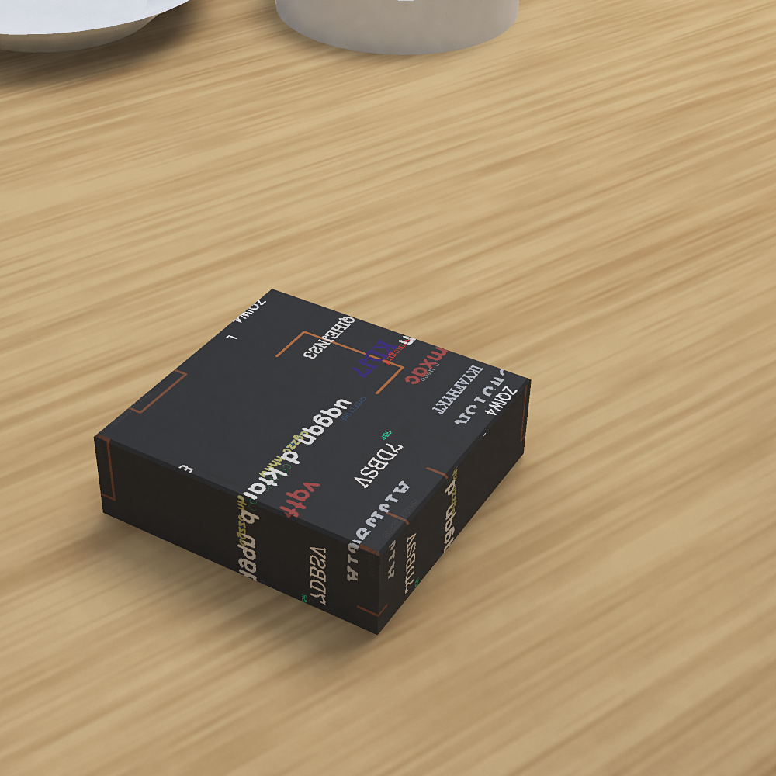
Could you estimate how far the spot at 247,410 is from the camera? approximately 14.6 inches
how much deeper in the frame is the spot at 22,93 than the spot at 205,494 approximately 8.8 inches
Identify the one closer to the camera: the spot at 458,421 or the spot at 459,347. the spot at 458,421
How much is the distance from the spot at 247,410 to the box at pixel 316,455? approximately 1.0 inches
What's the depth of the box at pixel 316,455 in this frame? approximately 14.0 inches
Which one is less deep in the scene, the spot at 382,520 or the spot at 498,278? the spot at 382,520
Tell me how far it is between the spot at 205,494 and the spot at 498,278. approximately 6.3 inches
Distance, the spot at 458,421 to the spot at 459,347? approximately 3.0 inches
